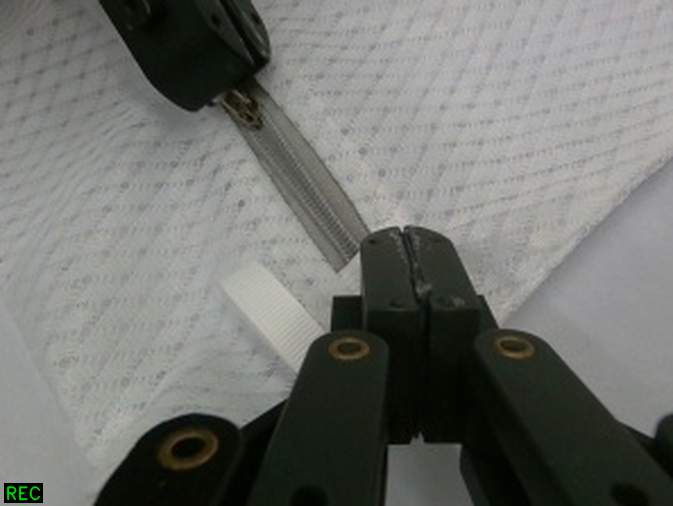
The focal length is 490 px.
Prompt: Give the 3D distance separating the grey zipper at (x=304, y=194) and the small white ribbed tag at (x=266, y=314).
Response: roughly 4.2 centimetres

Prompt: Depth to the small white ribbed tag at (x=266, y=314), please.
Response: Somewhere near 9.8 centimetres.

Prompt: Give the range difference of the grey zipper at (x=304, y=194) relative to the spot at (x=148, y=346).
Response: 2.5 centimetres behind.

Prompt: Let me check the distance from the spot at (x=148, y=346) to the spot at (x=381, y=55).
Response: About 10.4 centimetres.

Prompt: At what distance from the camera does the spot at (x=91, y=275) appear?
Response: The depth is 11.6 centimetres.

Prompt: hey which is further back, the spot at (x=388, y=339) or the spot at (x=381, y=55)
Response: The spot at (x=381, y=55).

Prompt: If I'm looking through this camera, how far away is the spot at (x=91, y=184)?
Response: The camera is 13.4 centimetres from the spot at (x=91, y=184).

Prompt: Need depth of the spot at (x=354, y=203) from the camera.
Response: 12.0 centimetres.

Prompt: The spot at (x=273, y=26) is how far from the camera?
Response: 16.2 centimetres, roughly.

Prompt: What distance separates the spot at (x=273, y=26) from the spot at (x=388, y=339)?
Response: Approximately 12.7 centimetres.

